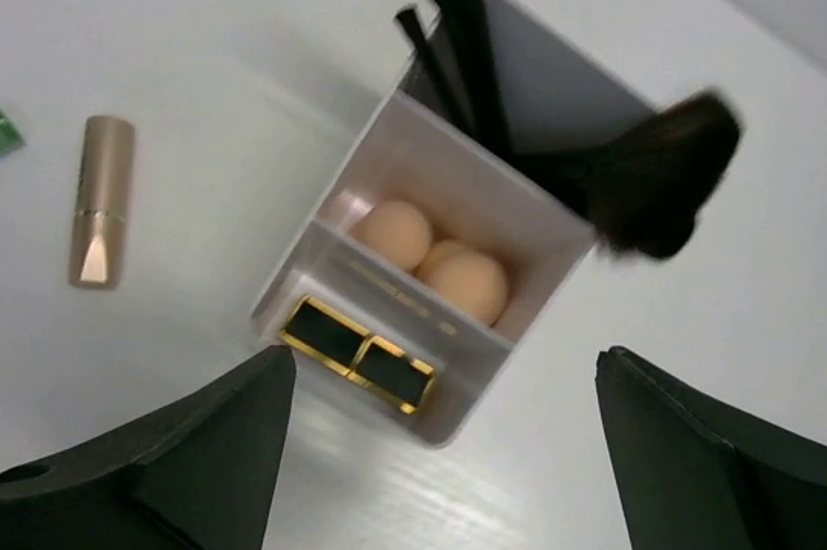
Query: I'm curious how long the tan tube located at (97, 236) is. Tell me briefly.
Result: Around 8.1 cm, longest side.
